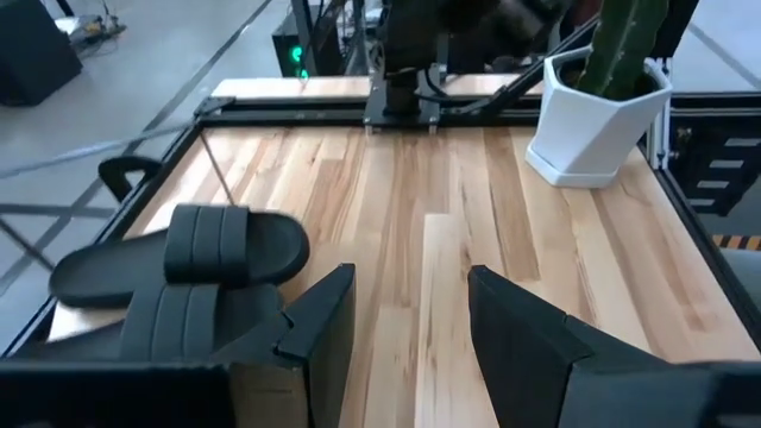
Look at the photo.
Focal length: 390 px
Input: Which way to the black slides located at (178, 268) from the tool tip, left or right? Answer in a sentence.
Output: For alignment with the black slides located at (178, 268), the direction of travel is left.
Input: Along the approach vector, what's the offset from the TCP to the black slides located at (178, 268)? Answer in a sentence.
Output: Along the tool axis, the black slides located at (178, 268) sit beyond the tool tip by 21.3 cm.
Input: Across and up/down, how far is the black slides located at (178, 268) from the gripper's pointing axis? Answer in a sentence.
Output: The alignment correction needed for the black slides located at (178, 268) in the end effector's frame is 19.6 cm to the left and 10.6 cm down.
